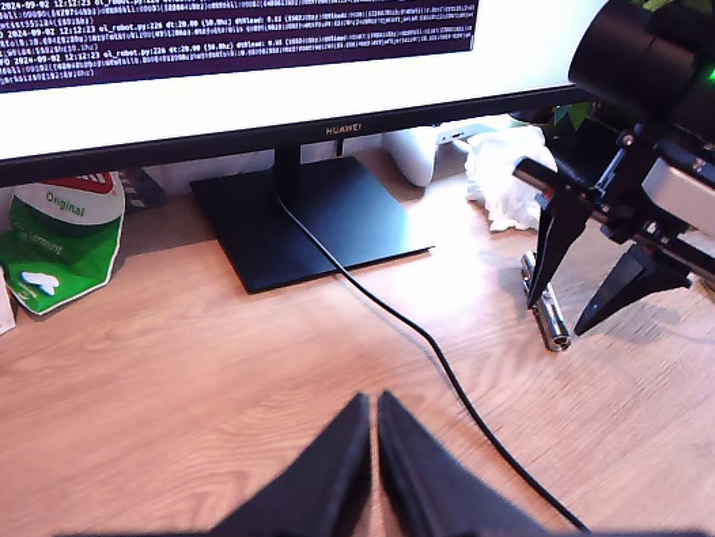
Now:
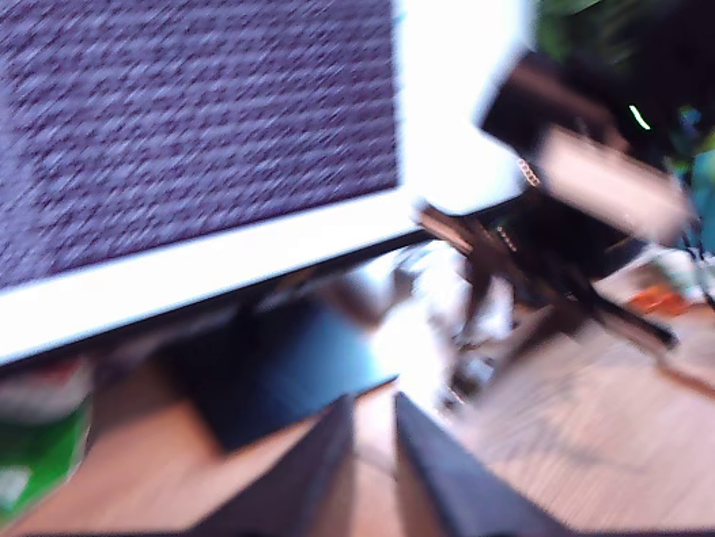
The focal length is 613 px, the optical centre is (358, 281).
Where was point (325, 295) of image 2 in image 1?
[371, 156]
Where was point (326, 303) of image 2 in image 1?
[372, 164]
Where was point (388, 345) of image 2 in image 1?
[426, 218]
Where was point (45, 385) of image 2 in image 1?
[85, 195]
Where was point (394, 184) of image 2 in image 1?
[466, 45]
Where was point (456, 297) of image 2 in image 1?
[506, 178]
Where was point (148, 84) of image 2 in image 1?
out of view
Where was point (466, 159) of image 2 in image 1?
[549, 26]
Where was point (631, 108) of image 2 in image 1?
moved
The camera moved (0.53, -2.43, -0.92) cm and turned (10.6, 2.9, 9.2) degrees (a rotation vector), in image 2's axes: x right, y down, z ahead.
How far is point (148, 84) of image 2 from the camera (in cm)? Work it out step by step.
Match in image 1: out of view, so can't triangulate
Depth ≈ 40.9 cm
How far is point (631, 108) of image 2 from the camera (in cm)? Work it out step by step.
Match in image 1: it moved, so can't triangulate
Depth ≈ 35.5 cm
